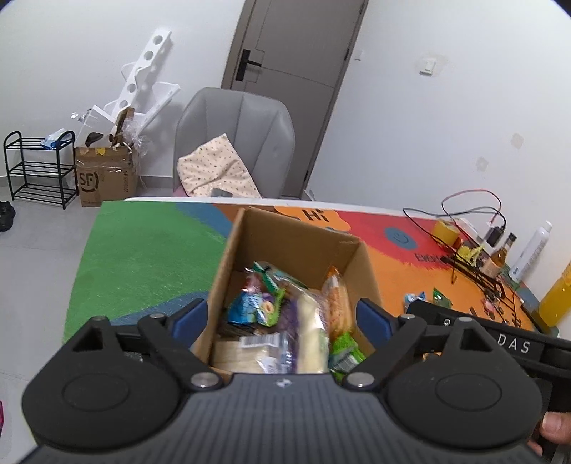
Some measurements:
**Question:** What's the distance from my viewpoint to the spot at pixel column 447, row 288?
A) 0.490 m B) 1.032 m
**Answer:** A

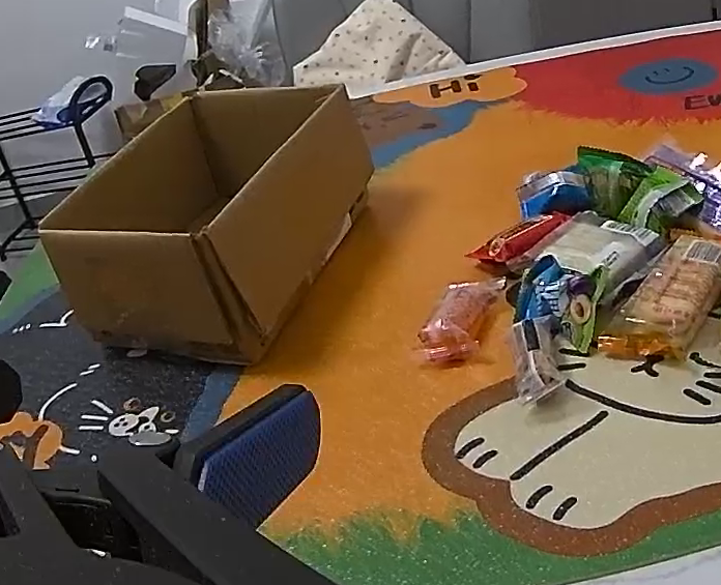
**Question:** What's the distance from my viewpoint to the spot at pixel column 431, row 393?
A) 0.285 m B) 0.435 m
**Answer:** B

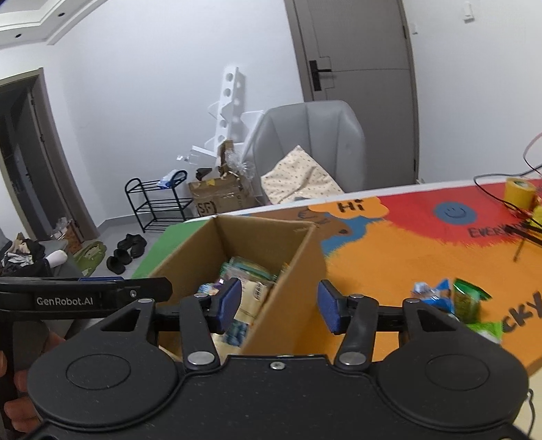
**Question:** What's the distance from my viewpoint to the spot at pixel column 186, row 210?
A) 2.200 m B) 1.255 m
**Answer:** A

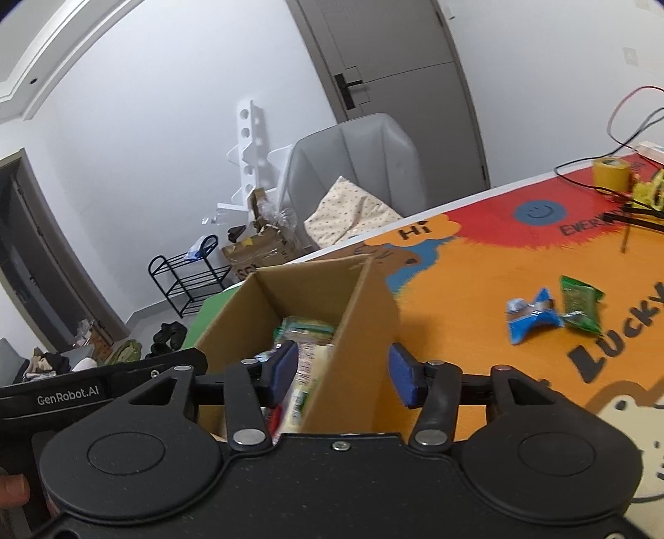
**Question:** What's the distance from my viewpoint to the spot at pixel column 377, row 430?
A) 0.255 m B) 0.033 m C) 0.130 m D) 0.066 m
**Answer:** A

